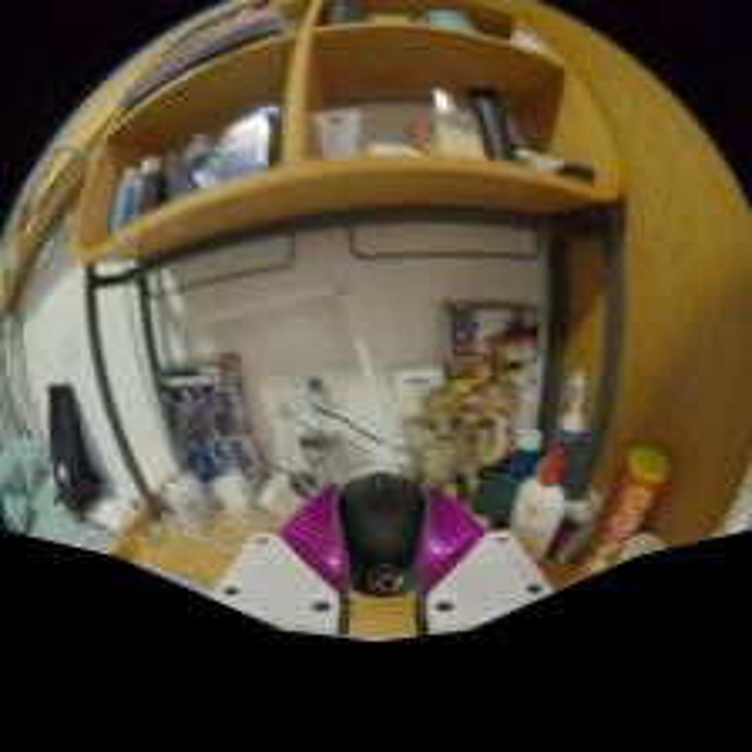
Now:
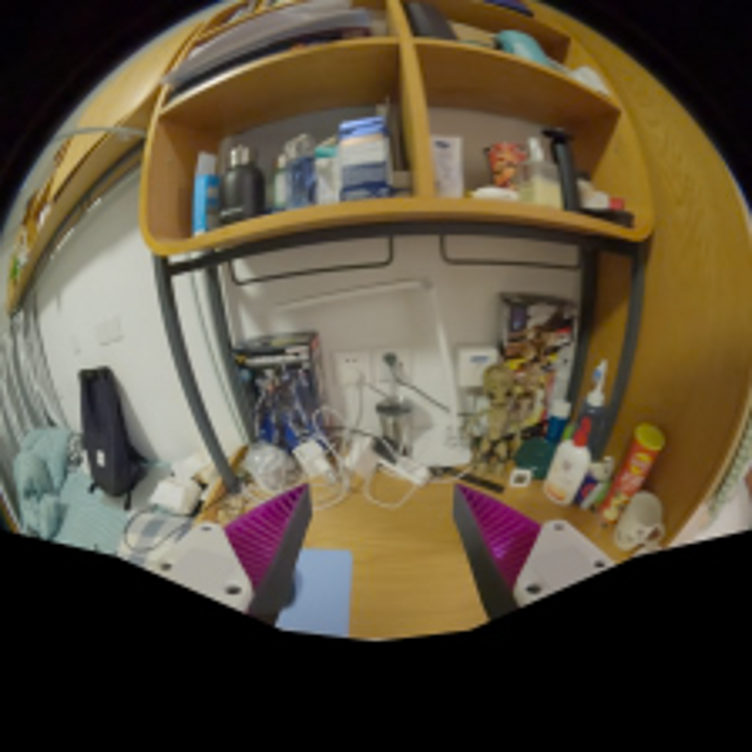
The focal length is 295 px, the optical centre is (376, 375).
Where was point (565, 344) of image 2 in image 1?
[530, 358]
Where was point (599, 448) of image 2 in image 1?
[581, 483]
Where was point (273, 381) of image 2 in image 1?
[191, 404]
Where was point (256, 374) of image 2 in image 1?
[175, 396]
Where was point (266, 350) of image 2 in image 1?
[183, 371]
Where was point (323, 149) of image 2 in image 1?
[218, 147]
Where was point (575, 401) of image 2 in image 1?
[549, 429]
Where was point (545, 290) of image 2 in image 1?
[501, 295]
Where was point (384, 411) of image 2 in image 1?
[308, 445]
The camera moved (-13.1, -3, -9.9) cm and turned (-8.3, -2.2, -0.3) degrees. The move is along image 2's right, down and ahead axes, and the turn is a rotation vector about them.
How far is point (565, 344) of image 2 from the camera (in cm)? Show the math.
In image 1: (530, 358)
Lens distortion: too large to triangulate
Depth ≈ 57.5 cm
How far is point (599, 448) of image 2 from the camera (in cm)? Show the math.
In image 1: (581, 483)
Lens distortion: too large to triangulate
Depth ≈ 53.6 cm
